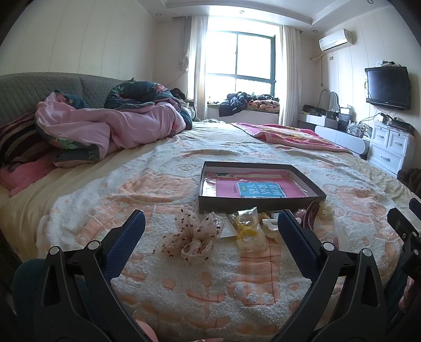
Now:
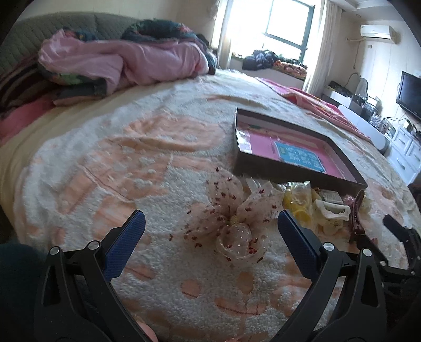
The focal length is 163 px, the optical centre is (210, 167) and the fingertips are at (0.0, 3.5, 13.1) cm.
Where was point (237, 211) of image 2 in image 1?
[193, 232]
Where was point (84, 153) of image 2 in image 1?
[91, 207]
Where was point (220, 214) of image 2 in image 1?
[184, 236]
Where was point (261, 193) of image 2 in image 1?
[207, 219]
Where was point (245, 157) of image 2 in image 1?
[205, 199]
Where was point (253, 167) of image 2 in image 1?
[213, 205]
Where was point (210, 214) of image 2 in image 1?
[177, 236]
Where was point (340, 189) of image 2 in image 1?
[295, 206]
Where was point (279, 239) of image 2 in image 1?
[231, 250]
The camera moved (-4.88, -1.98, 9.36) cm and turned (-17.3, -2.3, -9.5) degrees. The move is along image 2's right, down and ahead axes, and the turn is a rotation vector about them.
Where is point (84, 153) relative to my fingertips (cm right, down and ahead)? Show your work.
In image 1: (91, 207)
Lens distortion: too large to triangulate
Depth: about 20.0 cm
Right of the camera: about -20.0 cm
Down from the camera: about -2.3 cm
Offset = (right, down, depth) - fingertips = (-20.0, -2.3, 20.0) - (0.0, 3.5, 13.1) = (-20.0, -5.8, 6.9) cm
Between the fingers? no
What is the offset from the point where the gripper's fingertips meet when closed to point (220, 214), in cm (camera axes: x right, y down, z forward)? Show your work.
In image 1: (184, 236)
Lens distortion: too large to triangulate
Depth: about 15.0 cm
Right of the camera = (x - centre x) * depth / focal length = (220 - 210) * 15.0 / 163 = 0.9 cm
Down from the camera = (y - centre y) * depth / focal length = (214 - 167) * 15.0 / 163 = 4.3 cm
Offset = (right, down, depth) - fingertips = (0.9, 4.3, 15.0) - (0.0, 3.5, 13.1) = (0.9, 0.8, 1.9) cm
Between the fingers? no
